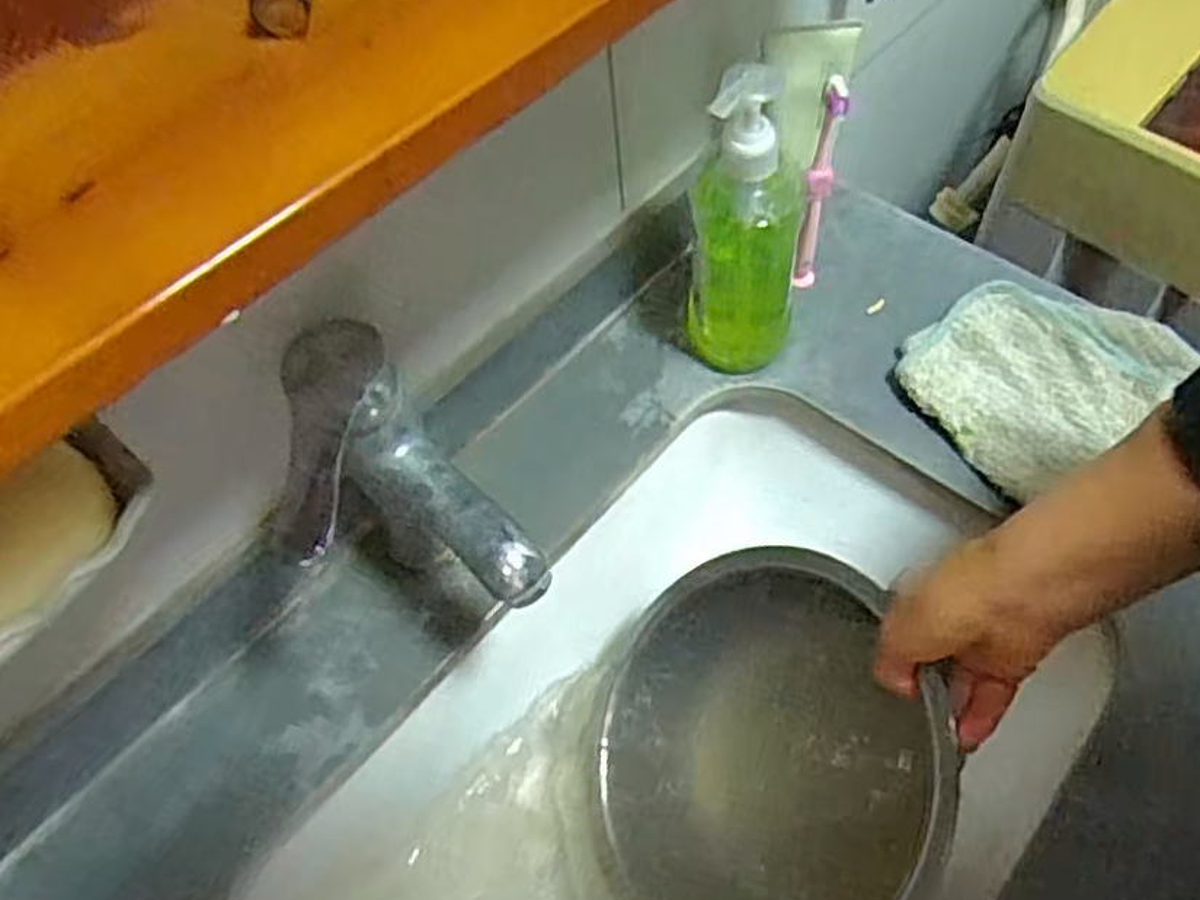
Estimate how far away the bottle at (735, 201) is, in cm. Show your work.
Edges: (752, 63), (737, 374)
Actual span ≈ 18.1 cm
Apparent span = √((752 - 737)² + (374 - 63)²) = 311 px
Focal length ≈ 930 px
Distance = focal length · actual span / apparent span = 930 · 18.1 / 311 = 54.1 cm
